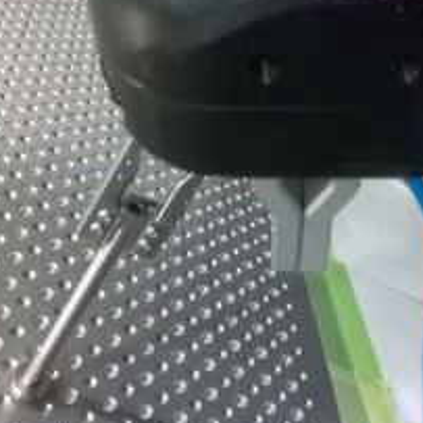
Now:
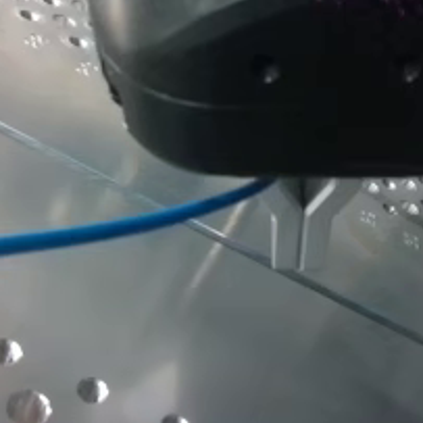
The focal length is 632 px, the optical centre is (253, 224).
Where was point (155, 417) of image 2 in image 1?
out of view
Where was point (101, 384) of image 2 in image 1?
out of view
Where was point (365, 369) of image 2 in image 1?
out of view
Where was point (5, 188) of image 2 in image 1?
out of view
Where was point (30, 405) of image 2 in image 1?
out of view
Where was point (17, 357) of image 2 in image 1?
out of view
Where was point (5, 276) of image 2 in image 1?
out of view
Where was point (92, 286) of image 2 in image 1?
out of view
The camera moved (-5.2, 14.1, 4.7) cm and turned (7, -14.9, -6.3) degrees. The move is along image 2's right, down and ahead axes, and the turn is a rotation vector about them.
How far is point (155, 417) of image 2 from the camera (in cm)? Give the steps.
Same point in image 1: out of view, so can't triangulate
Depth ≈ 13.9 cm
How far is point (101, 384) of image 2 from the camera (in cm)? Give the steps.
Same point in image 1: out of view, so can't triangulate
Depth ≈ 13.9 cm
